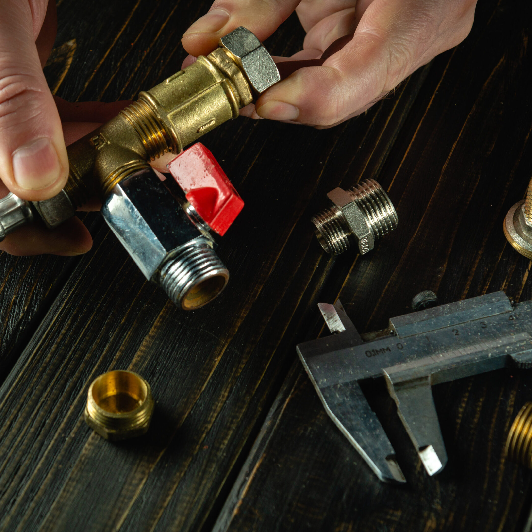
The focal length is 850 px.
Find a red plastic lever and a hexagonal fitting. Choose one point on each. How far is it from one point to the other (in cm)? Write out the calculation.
Red plastic lever: pixel (206, 187), depth ≈ 26.8 cm
Hexagonal fitting: pixel (164, 240), depth ≈ 26.7 cm
Gap in the image plane ≈ 2.2 cm
Depth gap = 26.8 - 26.7 = 0.1 cm
Straight-line distance = √(gap in the image plane² + depth gap²) = √(2.2² + 0.1²) = 2.2 cm
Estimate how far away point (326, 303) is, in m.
0.299
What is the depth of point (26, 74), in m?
0.267
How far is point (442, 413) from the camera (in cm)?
27.9
